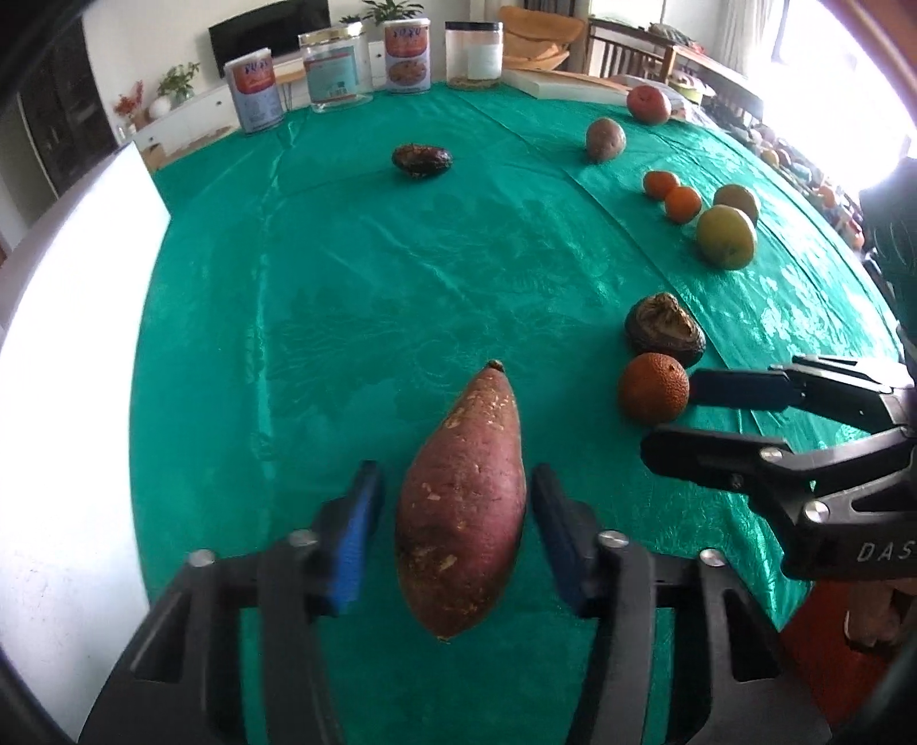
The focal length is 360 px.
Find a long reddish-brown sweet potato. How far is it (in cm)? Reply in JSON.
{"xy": [459, 516], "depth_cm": 8.7}
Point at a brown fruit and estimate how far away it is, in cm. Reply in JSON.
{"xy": [654, 381], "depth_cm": 12.5}
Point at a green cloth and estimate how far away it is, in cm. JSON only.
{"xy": [326, 301], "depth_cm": 17.5}
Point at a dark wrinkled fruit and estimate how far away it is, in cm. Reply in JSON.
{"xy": [418, 161], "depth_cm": 21.8}
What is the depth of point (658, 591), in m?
0.061
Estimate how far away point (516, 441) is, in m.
0.108
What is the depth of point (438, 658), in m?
0.097
